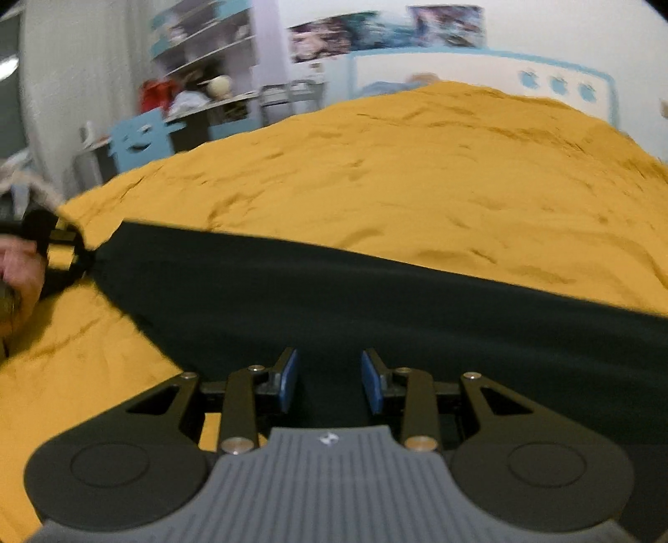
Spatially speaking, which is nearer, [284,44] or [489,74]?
[489,74]

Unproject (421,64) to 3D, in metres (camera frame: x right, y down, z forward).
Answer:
(0.532, -1.223, 1.407)

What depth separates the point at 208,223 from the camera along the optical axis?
1.249ft

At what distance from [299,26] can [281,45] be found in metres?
0.198

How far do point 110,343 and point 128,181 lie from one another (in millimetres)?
478

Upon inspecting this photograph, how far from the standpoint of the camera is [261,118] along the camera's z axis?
1.675m

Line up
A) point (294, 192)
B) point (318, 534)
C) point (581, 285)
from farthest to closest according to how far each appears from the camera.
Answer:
point (294, 192)
point (581, 285)
point (318, 534)

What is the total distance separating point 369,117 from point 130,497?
111.8 centimetres

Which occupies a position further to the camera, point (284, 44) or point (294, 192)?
point (284, 44)

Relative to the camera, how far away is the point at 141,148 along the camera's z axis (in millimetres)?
1524

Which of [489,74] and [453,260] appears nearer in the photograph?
[453,260]

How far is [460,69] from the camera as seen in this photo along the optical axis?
1314 mm

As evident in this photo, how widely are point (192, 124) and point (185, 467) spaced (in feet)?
8.041

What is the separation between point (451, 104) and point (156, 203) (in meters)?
1.108

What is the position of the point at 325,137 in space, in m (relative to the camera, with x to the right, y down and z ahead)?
(-0.009, -0.393, 0.808)

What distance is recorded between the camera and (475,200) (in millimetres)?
372

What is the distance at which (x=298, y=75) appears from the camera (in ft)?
6.068

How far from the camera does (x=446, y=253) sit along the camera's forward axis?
0.876 ft

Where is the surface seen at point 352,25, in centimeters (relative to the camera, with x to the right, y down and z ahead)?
(15.1, -158.4, 146.4)

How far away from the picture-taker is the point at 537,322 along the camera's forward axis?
0.482 ft

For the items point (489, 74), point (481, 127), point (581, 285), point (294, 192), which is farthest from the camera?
point (489, 74)

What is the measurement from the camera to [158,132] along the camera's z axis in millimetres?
1523

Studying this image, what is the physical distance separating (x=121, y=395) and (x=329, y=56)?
7.066 ft
